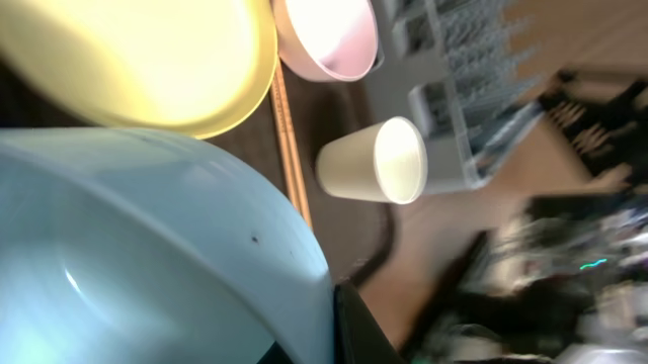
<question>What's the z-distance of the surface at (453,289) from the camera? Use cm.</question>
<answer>roughly 50.0 centimeters</answer>
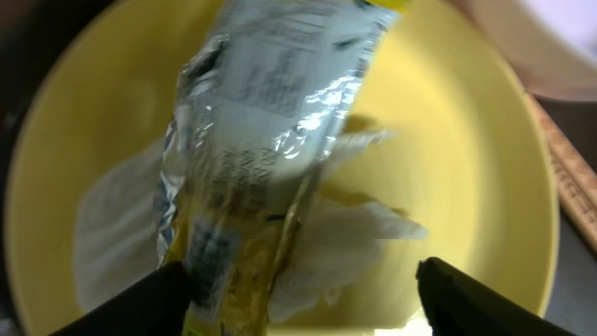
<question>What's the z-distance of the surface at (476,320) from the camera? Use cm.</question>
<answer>roughly 6.6 centimeters</answer>
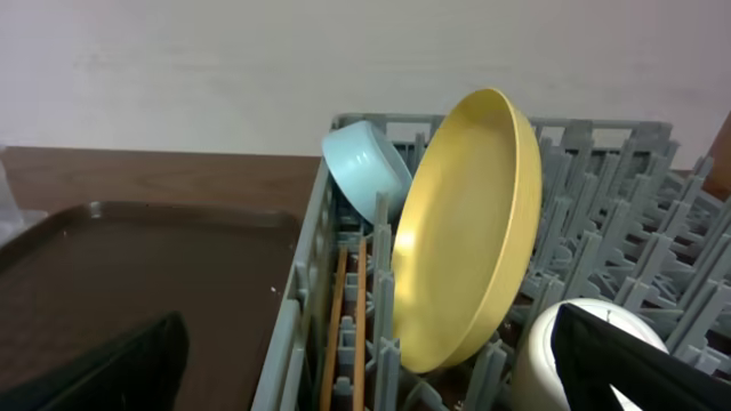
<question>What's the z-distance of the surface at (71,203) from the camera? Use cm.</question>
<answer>roughly 47.2 centimeters</answer>
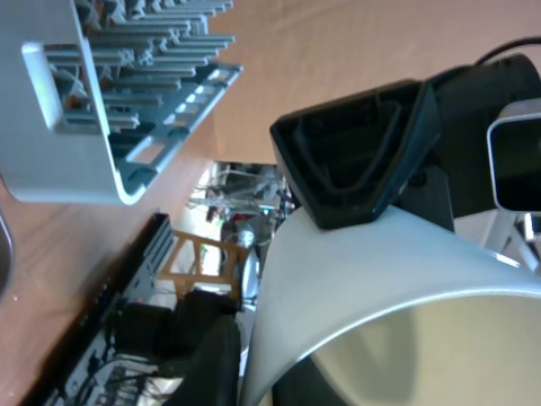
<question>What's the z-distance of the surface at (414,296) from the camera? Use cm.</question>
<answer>roughly 6.1 centimeters</answer>
